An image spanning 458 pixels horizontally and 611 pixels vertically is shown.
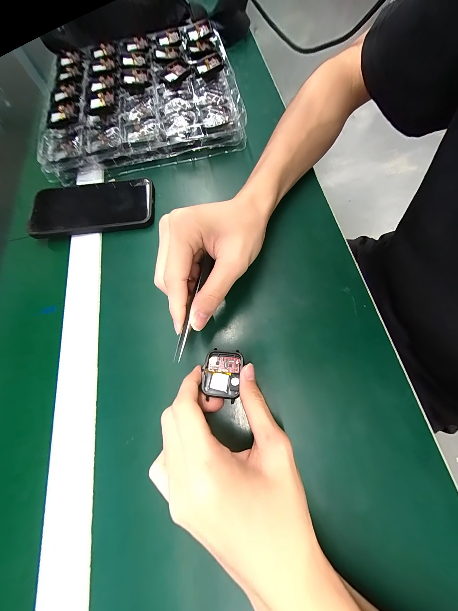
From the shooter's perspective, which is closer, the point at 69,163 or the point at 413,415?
the point at 413,415

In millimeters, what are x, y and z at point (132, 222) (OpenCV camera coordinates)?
(-123, -106, 267)

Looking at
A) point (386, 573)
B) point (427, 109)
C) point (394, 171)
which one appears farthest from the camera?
point (394, 171)

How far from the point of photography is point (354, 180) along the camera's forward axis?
1168 millimetres

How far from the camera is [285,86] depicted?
0.543 m

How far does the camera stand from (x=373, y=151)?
1119 mm

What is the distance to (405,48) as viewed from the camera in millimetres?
226

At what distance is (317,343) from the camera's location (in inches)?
8.47

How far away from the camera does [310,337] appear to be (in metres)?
0.218

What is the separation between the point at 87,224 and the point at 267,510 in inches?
13.25

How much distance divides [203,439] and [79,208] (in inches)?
12.03

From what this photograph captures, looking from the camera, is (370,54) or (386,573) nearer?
(386,573)

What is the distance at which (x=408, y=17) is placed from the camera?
8.34 inches

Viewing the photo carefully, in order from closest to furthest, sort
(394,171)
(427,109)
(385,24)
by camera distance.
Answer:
(385,24) < (427,109) < (394,171)

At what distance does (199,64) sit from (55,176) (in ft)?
0.879

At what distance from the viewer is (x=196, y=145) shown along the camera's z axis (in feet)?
0.986

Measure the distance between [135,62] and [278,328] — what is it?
1.551 feet

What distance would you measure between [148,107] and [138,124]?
0.030 meters

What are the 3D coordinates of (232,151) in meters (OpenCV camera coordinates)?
(0.005, -0.228, 0.311)

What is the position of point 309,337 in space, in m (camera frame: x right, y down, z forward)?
(0.084, 0.033, 0.219)

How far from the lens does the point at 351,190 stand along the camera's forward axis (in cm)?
118.5

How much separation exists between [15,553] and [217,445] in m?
0.689
